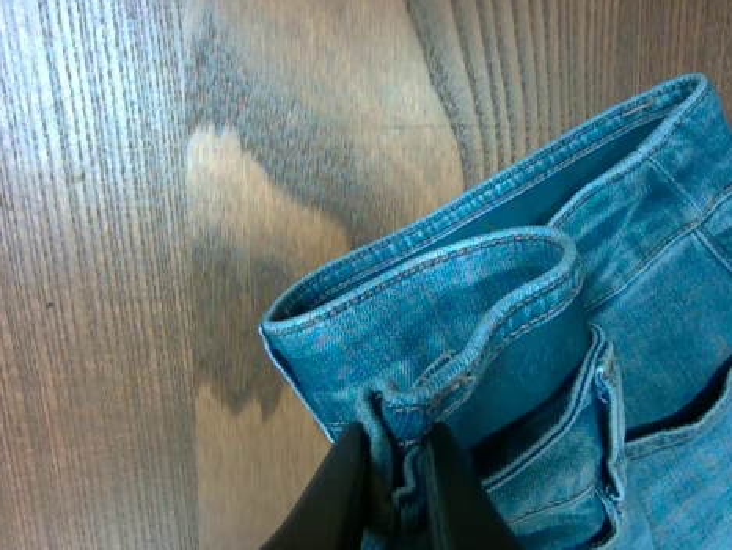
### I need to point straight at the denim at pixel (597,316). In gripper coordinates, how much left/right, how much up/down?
right by 3.0 inches, down by 1.2 inches

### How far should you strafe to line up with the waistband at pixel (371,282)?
left by 0.4 inches

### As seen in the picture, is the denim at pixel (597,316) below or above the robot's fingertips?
above

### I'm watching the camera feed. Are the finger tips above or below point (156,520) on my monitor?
above

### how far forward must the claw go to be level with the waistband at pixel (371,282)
3.7 inches

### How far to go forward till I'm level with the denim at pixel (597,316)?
3.7 inches

